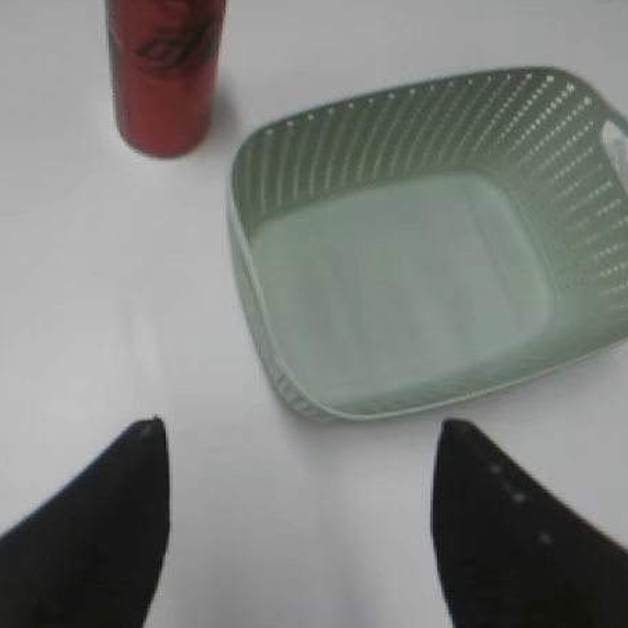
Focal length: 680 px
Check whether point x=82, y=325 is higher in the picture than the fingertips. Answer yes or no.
Yes
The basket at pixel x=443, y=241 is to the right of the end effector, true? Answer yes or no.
Yes
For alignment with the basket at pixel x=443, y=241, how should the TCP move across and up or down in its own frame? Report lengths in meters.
Right 0.087 meters, then down 0.043 meters
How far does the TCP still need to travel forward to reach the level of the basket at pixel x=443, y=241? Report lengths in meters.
0.286 meters
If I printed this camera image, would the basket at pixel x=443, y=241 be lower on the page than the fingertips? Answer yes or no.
No
